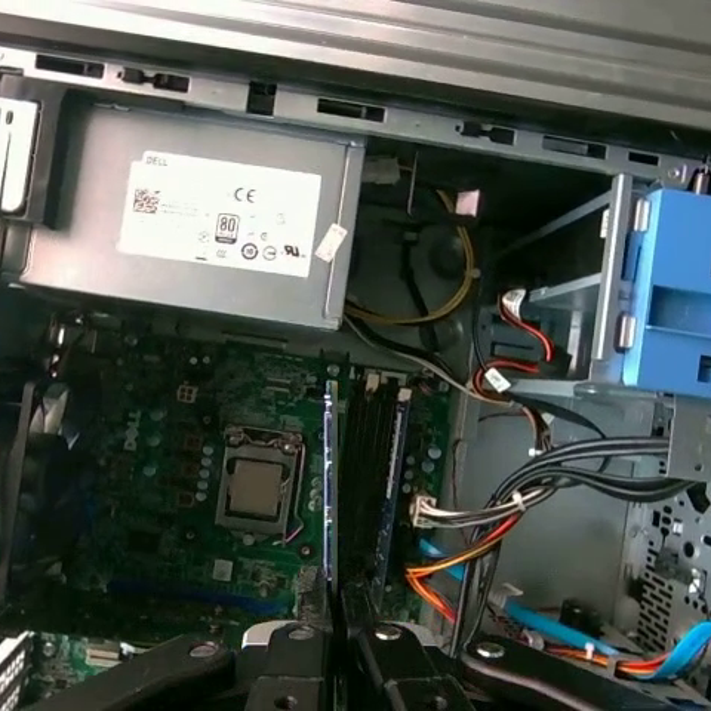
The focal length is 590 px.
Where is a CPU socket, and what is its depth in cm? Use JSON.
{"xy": [262, 462], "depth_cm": 37.3}
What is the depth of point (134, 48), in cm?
22.5
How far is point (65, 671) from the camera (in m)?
0.373
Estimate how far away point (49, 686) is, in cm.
37.3
